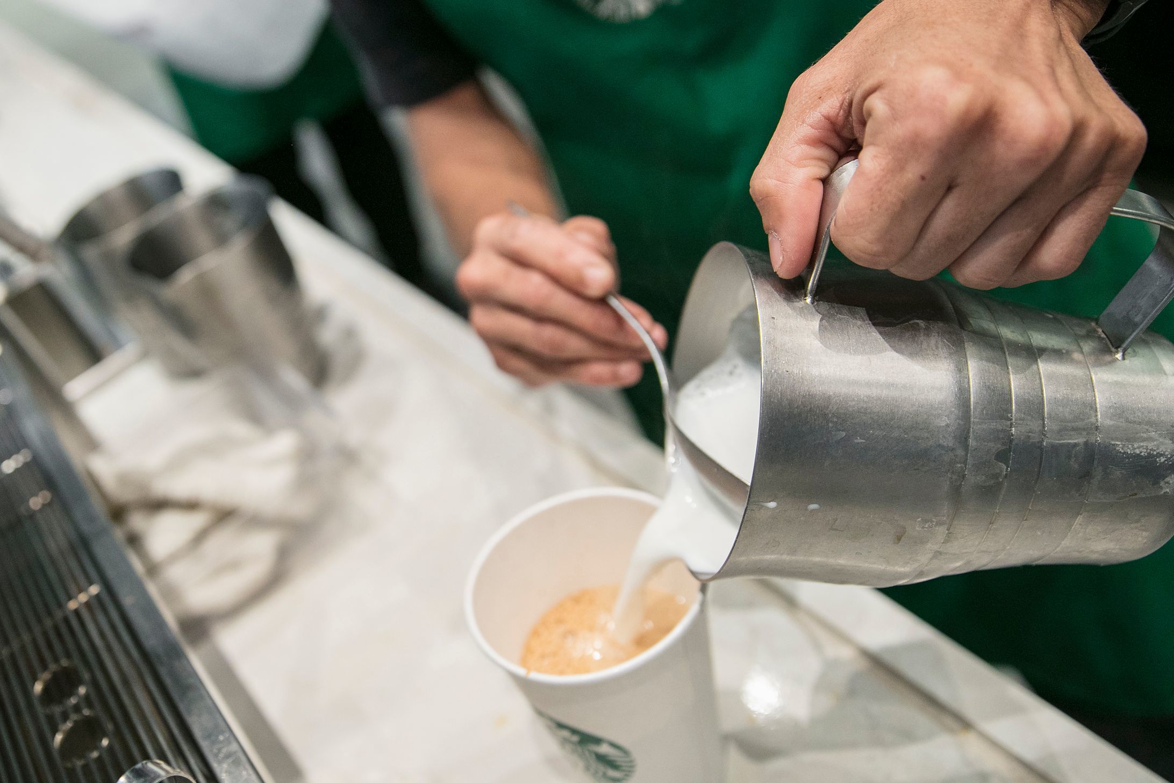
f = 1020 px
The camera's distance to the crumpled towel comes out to 0.82 m.
